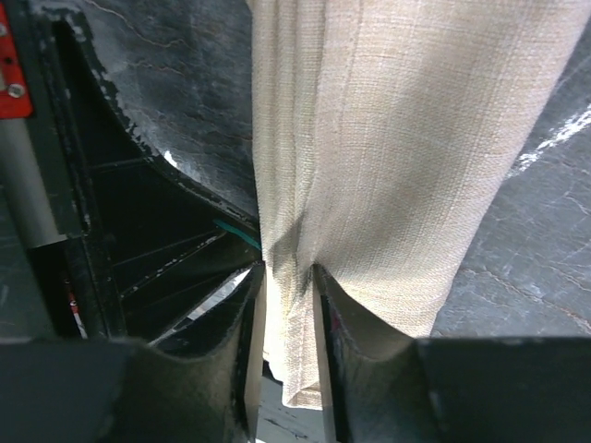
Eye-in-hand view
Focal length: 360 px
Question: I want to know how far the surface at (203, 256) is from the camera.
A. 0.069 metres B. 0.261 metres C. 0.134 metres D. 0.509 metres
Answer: C

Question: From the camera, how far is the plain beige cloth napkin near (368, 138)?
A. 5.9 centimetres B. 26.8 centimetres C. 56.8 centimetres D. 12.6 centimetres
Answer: D

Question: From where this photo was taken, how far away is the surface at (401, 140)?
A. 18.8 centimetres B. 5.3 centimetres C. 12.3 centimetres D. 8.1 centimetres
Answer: C

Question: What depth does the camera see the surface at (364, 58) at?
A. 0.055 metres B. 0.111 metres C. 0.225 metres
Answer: B

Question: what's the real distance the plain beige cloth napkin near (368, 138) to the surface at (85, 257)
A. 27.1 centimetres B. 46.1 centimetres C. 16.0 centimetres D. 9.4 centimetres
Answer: D

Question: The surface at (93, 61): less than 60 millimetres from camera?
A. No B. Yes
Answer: A

